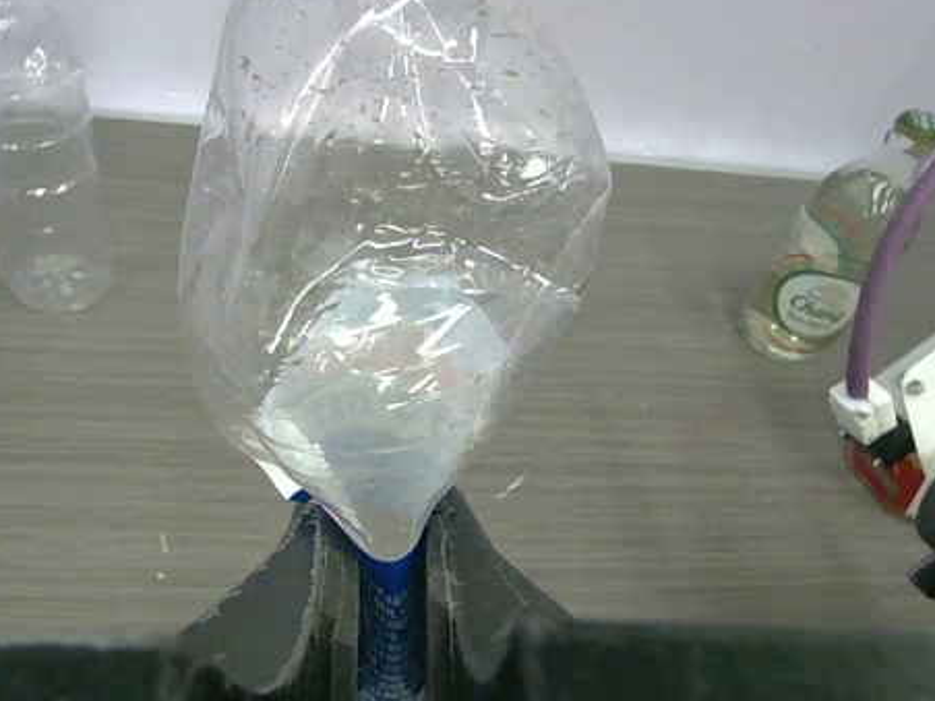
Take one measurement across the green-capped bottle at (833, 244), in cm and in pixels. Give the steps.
True size: about 16.4 cm
Edges: (774, 356), (904, 111)
Apparent size = sqrt((904 - 774)^2 + (356 - 111)^2) = 277 px
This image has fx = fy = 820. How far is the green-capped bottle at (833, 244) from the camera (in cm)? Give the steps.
Distance from the camera = focal length * true size / apparent size = 820 * 16.4 / 277 = 48.5 cm
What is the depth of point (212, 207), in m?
0.106
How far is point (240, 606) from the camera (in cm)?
9.0
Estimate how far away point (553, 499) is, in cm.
44.7
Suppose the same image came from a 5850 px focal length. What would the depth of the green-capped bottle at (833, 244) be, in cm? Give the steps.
Distance from the camera = focal length * true size / apparent size = 5850 * 16.4 / 277 = 346.4 cm
